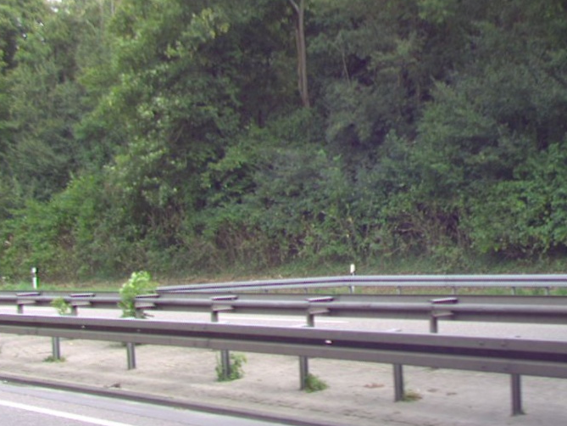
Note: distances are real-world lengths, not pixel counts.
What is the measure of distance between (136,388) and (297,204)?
2363 centimetres

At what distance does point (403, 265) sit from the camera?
29.8 meters

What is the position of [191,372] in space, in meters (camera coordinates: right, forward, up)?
(-1.18, 11.01, -2.01)

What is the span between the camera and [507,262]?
27.0 metres

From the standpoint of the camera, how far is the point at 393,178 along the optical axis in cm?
3087

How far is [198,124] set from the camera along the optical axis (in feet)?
124

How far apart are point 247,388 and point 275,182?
2736 cm

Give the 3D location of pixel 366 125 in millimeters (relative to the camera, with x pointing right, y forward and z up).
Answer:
(3347, 33555, 3357)

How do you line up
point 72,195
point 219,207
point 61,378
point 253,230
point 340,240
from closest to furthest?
point 61,378 → point 340,240 → point 253,230 → point 219,207 → point 72,195

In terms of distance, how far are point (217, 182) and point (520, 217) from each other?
1726 cm

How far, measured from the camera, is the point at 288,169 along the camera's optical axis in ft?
115

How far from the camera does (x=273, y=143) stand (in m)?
39.9

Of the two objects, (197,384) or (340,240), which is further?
(340,240)

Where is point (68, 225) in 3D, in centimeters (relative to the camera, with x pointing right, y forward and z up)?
(-1143, 4653, -70)

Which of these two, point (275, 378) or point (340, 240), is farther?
point (340, 240)

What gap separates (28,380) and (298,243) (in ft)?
76.3

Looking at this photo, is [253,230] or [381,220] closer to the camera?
[381,220]

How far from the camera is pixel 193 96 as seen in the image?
123 feet

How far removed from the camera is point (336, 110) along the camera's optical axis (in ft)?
120

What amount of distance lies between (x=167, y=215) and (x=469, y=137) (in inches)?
740

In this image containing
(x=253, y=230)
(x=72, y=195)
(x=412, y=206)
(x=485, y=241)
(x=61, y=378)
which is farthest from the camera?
(x=72, y=195)

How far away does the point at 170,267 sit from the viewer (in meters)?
39.4

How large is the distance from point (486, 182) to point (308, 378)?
19637 mm
